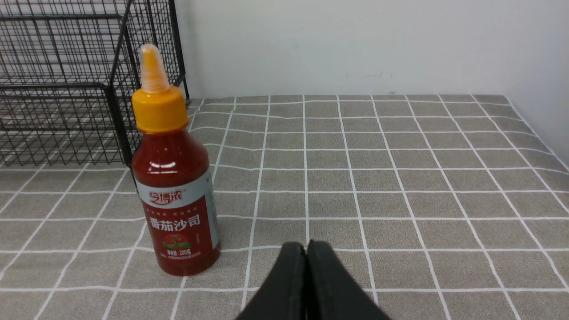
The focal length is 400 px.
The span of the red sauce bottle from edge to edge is 5.1 cm.
